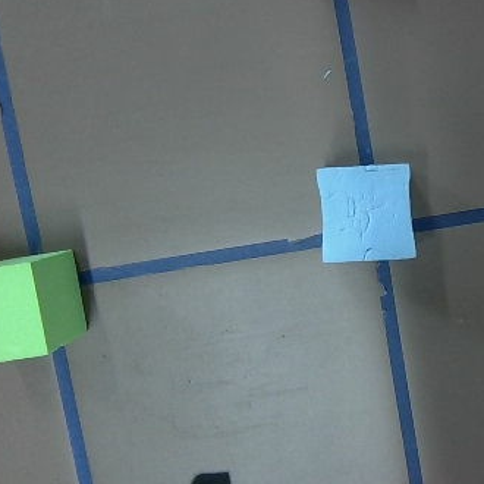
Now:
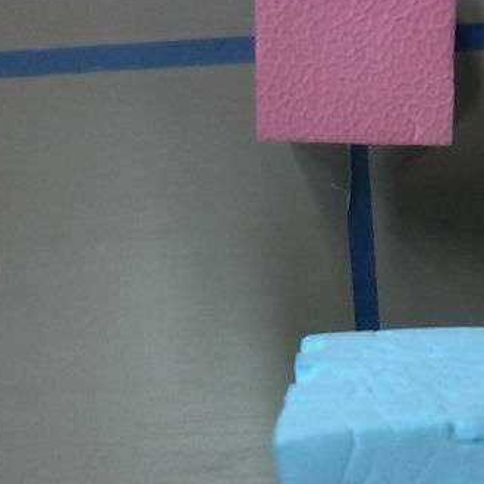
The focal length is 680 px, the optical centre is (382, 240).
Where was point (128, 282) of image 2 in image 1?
[207, 36]
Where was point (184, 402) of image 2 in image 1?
[244, 108]
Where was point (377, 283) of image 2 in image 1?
[352, 23]
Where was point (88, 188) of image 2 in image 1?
out of view
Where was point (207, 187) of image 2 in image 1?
out of view
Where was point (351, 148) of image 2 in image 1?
out of view
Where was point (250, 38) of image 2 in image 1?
out of view
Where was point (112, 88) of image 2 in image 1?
out of view
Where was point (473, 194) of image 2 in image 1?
out of view
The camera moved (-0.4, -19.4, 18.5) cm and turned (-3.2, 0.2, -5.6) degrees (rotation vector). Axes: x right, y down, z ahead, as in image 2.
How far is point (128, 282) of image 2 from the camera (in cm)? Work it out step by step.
Match in image 1: (207, 36)
Lens distortion: small
Without the rotation = (207, 36) rotated by (3.2, -0.2, 5.6) degrees = (224, -23)
Disparity in y = -23 − 282 = -305 px
Pixels from centre = -23 − 240 = -263 px
Depth = (focal length × move down − pixels from centre × move ahead) ÷ disparity = (680 × (-19.4) − (-263) × 18.5) ÷ (-305) = (-13192 − (-4865.5)) ÷ (-305) = -8326.5 ÷ (-305) = 27.3 cm
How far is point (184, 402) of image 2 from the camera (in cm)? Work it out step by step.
Match in image 1: (244, 108)
Lens distortion: small
Without the rotation = (244, 108) rotated by (3.2, -0.2, 5.6) degrees = (255, 55)
Disparity in y = 55 − 402 = -347 px
Pixels from centre = 55 − 240 = -185 px
Depth = (focal length × move down − pixels from centre × move ahead) ÷ disparity = (680 × (-19.4) − (-185) × 18.5) ÷ (-347) = (-13192 − (-3422.5)) ÷ (-347) = -9769.5 ÷ (-347) = 28.2 cm
